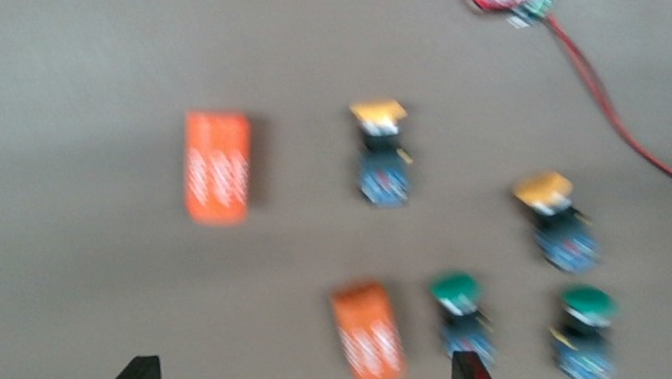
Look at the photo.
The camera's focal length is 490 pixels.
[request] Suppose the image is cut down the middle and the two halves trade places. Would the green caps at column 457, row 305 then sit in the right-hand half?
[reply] no
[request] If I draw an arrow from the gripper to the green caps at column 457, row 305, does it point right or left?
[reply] right
